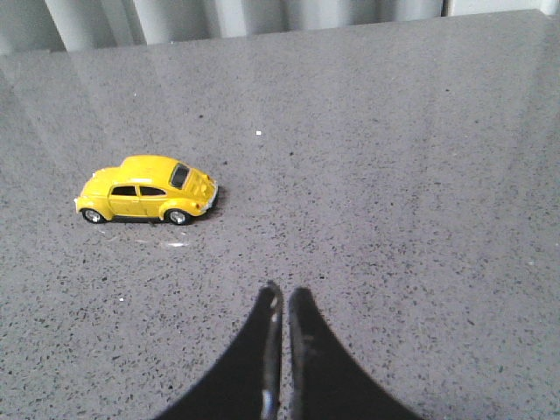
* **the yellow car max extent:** 4.1 in.
